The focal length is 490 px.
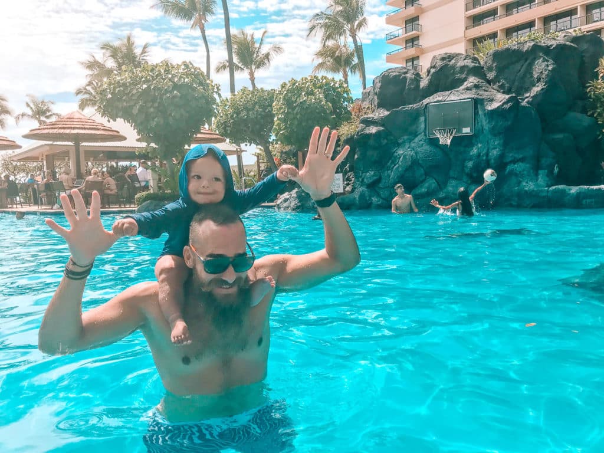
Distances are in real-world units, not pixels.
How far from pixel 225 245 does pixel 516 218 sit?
13.4 metres

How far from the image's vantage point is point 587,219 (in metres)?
12.8

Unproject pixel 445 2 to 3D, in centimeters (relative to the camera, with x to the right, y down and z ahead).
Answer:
(1296, -2020, 4409)

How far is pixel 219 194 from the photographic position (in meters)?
2.40

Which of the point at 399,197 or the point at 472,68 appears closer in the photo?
the point at 399,197

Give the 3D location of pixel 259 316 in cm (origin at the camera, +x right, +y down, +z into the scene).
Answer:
(-21, 44, 237)

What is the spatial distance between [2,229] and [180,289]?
1430cm

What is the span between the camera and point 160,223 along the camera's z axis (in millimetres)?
2488

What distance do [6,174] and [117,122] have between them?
19.3 ft

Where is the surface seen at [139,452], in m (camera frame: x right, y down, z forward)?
(-0.87, 1.21, 2.61)

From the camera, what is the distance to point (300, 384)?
11.3 feet

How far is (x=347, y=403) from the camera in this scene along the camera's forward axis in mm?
3180

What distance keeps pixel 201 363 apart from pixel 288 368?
5.55 ft

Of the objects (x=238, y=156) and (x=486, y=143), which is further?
(x=238, y=156)

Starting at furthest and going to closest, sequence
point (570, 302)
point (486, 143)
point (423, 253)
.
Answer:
1. point (486, 143)
2. point (423, 253)
3. point (570, 302)

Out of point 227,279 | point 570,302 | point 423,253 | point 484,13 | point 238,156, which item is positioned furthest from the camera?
point 484,13

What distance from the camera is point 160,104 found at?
19031 mm

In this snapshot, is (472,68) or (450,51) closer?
(472,68)

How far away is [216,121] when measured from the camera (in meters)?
29.0

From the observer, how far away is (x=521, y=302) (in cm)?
518

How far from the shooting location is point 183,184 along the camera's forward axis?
248 cm

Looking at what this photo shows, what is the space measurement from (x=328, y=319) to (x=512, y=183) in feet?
50.8

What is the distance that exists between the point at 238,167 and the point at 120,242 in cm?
1969
